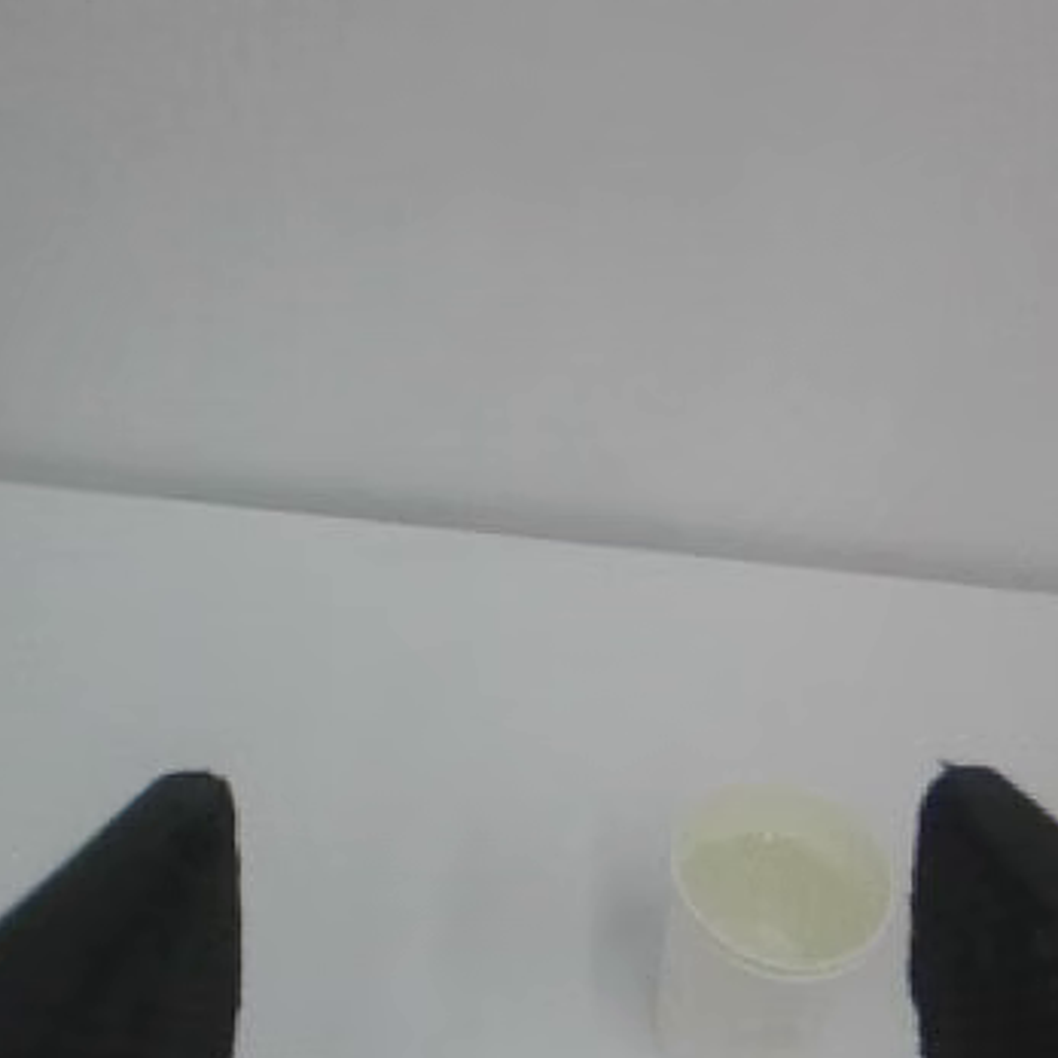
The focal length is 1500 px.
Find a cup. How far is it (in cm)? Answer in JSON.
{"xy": [782, 882], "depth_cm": 49.4}
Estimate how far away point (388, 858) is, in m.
0.563
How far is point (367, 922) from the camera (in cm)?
53.8
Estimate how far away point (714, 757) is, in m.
0.625
